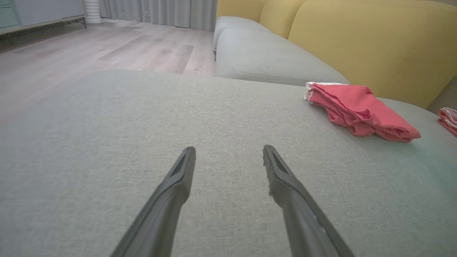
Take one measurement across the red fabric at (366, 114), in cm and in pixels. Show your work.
Real size ~ 19.8 cm
Opposite edges: (313, 84), (411, 139)
Apparent size = sqrt((411 - 313)**2 + (139 - 84)**2) = 112 px
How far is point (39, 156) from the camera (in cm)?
19.6
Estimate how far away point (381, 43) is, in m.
0.67
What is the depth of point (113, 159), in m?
0.20
